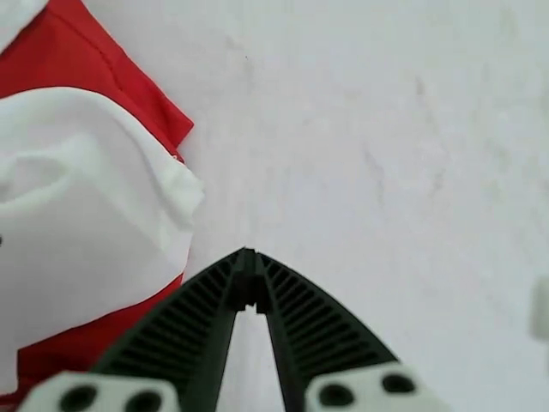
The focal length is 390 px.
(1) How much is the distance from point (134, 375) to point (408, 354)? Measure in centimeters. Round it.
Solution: About 14 centimeters, straight-line.
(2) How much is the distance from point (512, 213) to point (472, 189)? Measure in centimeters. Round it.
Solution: About 2 centimeters, straight-line.
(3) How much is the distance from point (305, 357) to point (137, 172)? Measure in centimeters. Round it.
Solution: About 11 centimeters, straight-line.
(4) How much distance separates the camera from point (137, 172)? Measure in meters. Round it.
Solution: I'd estimate 0.16 meters.
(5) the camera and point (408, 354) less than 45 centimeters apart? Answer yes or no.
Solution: yes
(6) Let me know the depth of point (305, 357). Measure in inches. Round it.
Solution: Its depth is about 3 inches.
